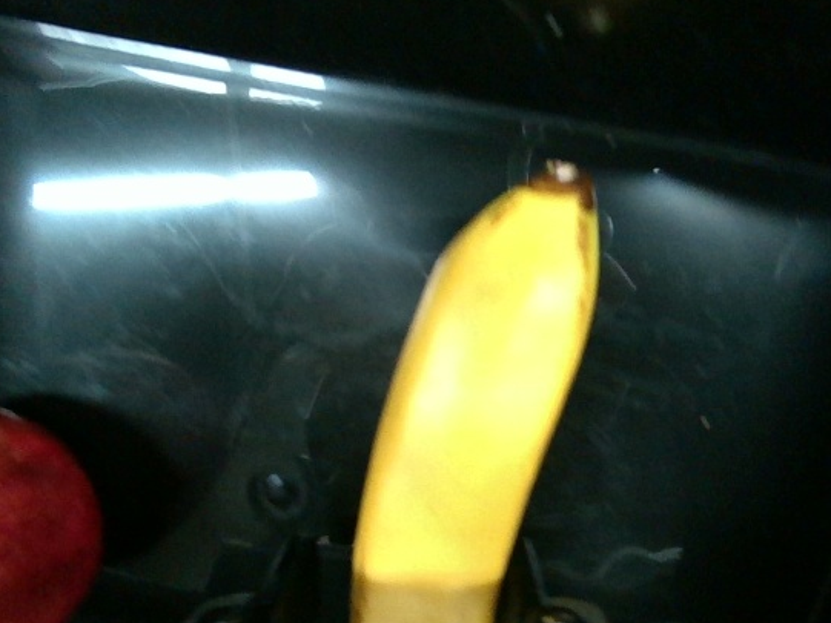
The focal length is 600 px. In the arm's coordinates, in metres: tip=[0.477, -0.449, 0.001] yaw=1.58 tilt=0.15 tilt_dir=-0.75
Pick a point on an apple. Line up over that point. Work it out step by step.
Apple: pixel (25, 517)
Going straight down, the gripper lands at: (406, 588)
Error right in the image: about -0.080 m
Error up in the image: about 0.035 m
Image right, in the arm's axes = (cos(yaw), sin(yaw)) = (cos(1.58), sin(1.58)) = (-0.009, 1.000)
Image up, in the arm's axes = (-sin(yaw), cos(yaw)) = (-1.000, -0.009)
Move = error right * image right + error up * image up = -0.080 * (-0.009, 1.000) + 0.035 * (-1.000, -0.009) = (-0.034, -0.080) m
Goal = tip + move = (0.477, -0.449) + (-0.034, -0.080) = (0.443, -0.529) m
Length of the move = sqrt((-0.034)^2 + (-0.080)^2) = 0.087 m
Lined up before the move (within 0.02 m)? 0.087 >= 0.02, so no
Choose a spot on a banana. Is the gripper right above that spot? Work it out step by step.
Banana: pixel (492, 353)
Going straight down, the gripper lands at: (406, 588)
Error right in the image: about 0.025 m
Error up in the image: about 0.073 m
Image right, in the arm's axes = (cos(yaw), sin(yaw)) = (cos(1.58), sin(1.58)) = (-0.009, 1.000)
Image up, in the arm's axes = (-sin(yaw), cos(yaw)) = (-1.000, -0.009)
Move = error right * image right + error up * image up = 0.025 * (-0.009, 1.000) + 0.073 * (-1.000, -0.009) = (-0.073, 0.024) m
Goal = tip + move = (0.477, -0.449) + (-0.073, 0.024) = (0.404, -0.425) m
Length of the move = sqrt((-0.073)^2 + 0.024^2) = 0.077 m
Lined up (within 0.02 m)? 0.077 >= 0.02, so no
